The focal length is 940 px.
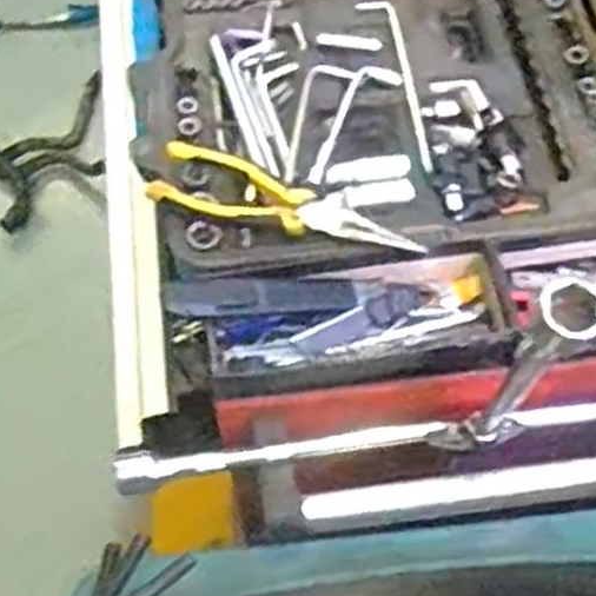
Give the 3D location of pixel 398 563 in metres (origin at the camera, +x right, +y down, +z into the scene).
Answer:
(0.070, 0.184, 0.648)

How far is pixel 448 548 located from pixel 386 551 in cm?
4.3

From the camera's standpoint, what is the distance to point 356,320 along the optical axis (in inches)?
26.03

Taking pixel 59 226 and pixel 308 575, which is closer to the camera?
pixel 308 575

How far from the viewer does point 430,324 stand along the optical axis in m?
0.676

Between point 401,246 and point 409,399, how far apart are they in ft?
0.355

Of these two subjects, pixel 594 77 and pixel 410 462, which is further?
pixel 594 77

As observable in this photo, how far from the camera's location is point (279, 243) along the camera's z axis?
656mm

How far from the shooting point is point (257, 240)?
661 mm

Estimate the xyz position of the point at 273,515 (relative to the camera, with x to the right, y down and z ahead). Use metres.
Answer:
(-0.016, 0.148, 0.643)

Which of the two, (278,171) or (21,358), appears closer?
(278,171)

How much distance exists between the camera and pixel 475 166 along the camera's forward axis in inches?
28.13

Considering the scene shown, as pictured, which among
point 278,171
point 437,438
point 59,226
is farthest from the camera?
point 59,226

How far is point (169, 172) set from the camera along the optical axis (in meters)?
0.690

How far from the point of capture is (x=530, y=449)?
2.147 feet

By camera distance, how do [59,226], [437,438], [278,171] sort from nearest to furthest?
1. [437,438]
2. [278,171]
3. [59,226]

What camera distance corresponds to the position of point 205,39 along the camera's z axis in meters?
0.756

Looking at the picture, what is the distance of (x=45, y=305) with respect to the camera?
1769 millimetres

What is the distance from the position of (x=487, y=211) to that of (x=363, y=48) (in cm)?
16.9

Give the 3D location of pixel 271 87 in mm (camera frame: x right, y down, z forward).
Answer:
(-20, -164, 738)

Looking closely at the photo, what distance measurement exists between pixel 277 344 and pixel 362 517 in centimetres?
13.3

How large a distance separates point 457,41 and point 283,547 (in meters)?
0.434

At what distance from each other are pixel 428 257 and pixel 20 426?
1344mm
